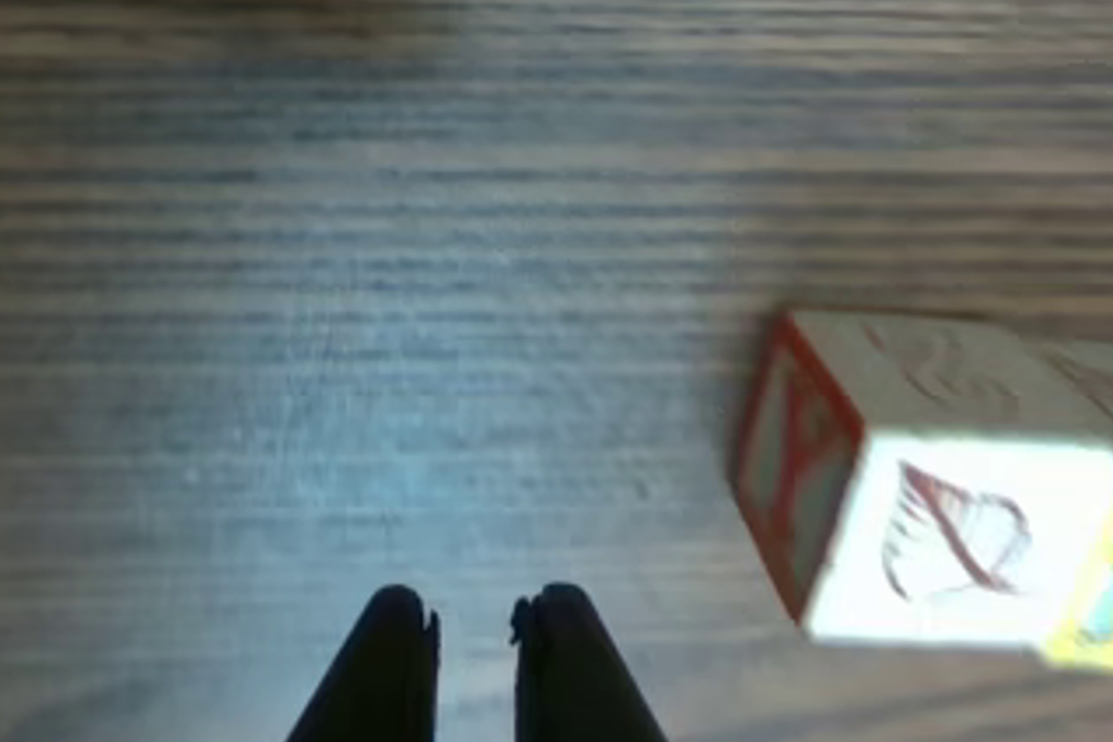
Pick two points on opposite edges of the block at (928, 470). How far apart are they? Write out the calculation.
Actual span ≈ 4.0 cm
Endpoints: (919, 640), (937, 319)
Span in the image = √((937 − 919)² + (640 − 319)²) = 322 px
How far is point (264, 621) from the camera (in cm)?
16.1
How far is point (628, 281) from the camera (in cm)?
14.4
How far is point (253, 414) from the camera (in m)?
0.15
